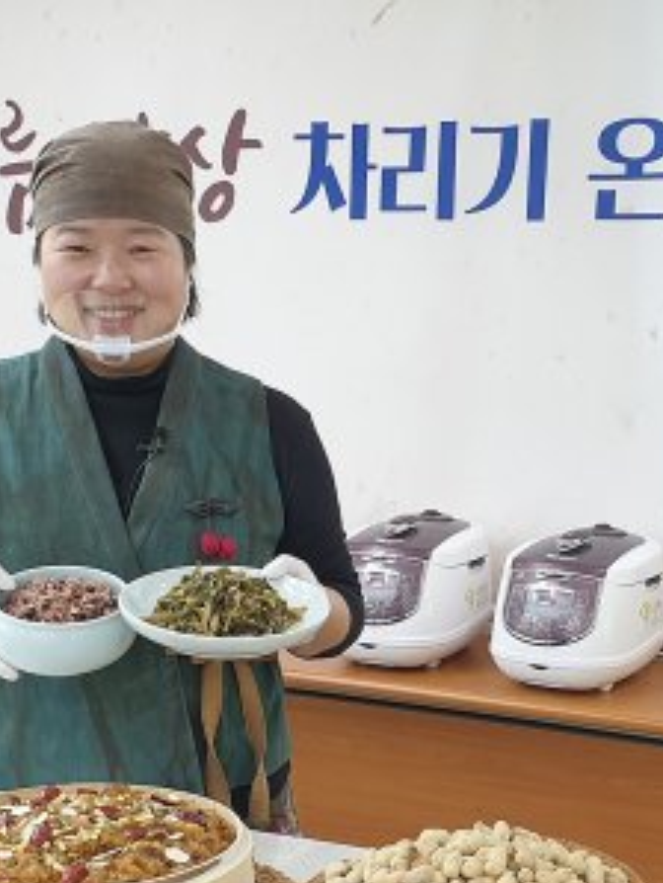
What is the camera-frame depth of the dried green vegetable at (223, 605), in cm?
218.9
